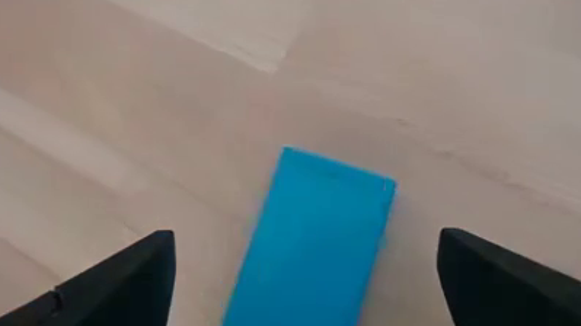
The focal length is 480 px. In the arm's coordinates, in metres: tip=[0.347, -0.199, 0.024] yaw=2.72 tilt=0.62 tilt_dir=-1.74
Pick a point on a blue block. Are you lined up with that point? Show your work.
Blue block: at (307, 271)
Where the gripper would land if lowered straight down: (319, 257)
Offset right in the image ≈ -0.003 m
Offset up in the image ≈ -0.003 m
Image right, in the arm's axes = (cos(yaw), sin(yaw)) = (cos(2.72), sin(2.72)) = (-0.912, 0.409)
Image up, in the arm's axes = (-sin(yaw), cos(yaw)) = (-0.409, -0.912)
Move = offset right × image right + offset up × image up = -0.003 × (-0.912, 0.409) + (-0.003) × (-0.409, -0.912) = (0.004, 0.002) m
Target = tip + move = (0.347, -0.199) + (0.004, 0.002) = (0.351, -0.197) m
Length of the move = √(0.004² + 0.002²) = 0.004 m
Lined up (within 0.02 m)? 0.004 < 0.02, so yes
